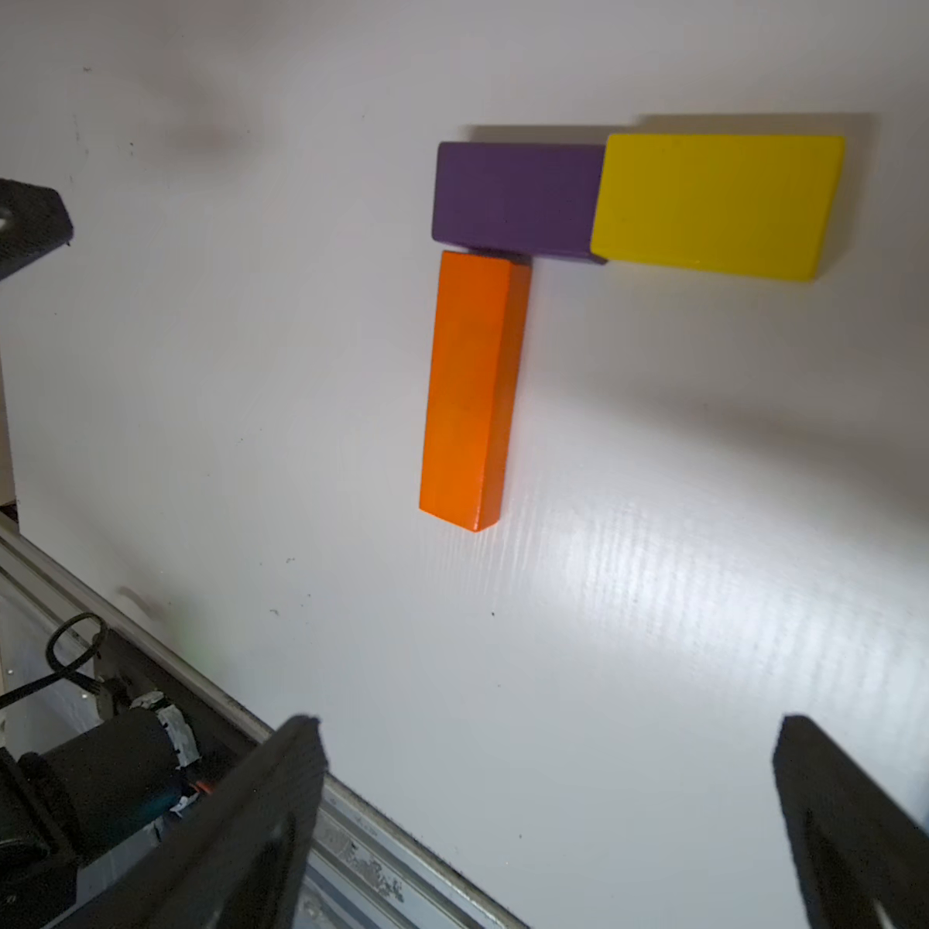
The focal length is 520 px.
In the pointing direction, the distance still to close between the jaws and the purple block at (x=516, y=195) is 11.7 cm.
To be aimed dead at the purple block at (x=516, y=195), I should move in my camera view up.
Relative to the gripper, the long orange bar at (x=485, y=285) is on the left.
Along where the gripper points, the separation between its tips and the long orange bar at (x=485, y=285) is 11.5 cm.
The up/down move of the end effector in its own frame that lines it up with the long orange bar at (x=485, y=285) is 5.9 cm up.
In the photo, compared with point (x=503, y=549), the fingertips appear lower.
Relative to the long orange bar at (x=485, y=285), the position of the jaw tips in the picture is lower.
